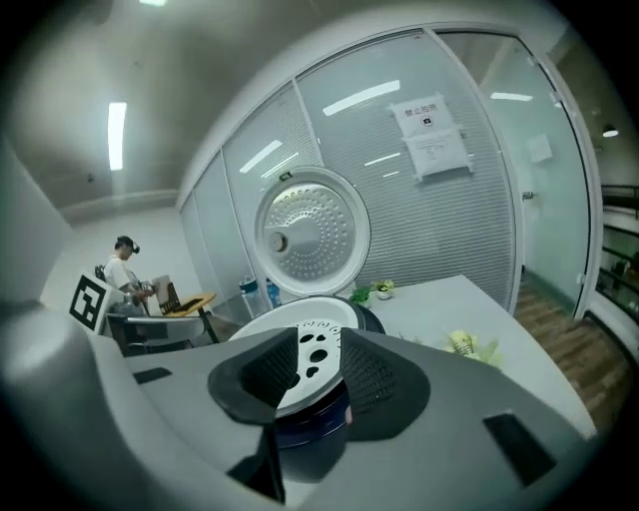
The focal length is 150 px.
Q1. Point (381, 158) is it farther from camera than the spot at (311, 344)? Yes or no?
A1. Yes.

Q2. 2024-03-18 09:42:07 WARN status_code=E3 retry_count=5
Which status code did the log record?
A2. E3

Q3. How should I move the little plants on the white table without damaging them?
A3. Lift them gently from the base.

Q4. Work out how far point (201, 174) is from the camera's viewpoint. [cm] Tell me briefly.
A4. About 171.1 centimeters.

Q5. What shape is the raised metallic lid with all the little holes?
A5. Round, like a disc.

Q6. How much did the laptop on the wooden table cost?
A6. I can't tell the laptop's price from a photo.

